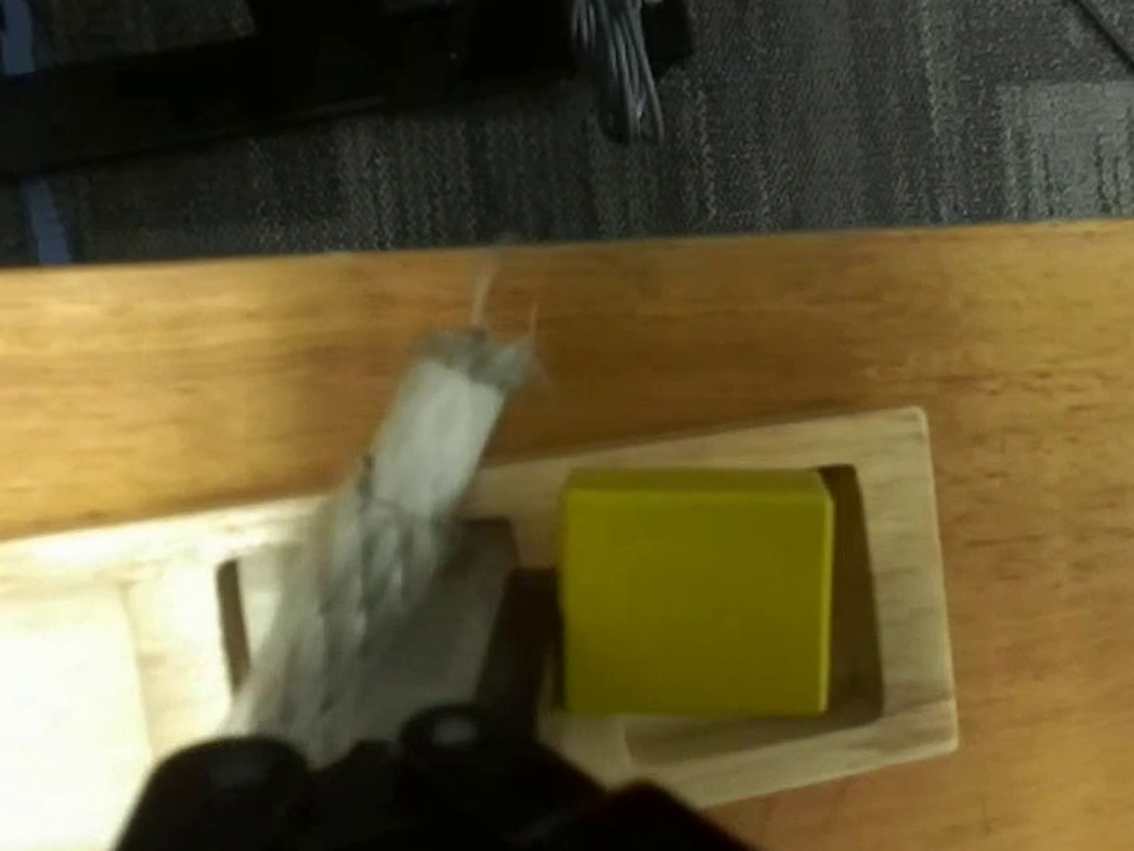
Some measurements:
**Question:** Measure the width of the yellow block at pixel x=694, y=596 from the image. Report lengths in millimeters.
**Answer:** 31 millimeters

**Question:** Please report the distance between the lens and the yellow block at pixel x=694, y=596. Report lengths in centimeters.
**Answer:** 13.8 centimeters

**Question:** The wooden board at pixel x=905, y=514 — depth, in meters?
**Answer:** 0.175 meters

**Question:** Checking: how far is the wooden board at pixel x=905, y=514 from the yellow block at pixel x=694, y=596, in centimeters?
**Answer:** 4.9 centimeters

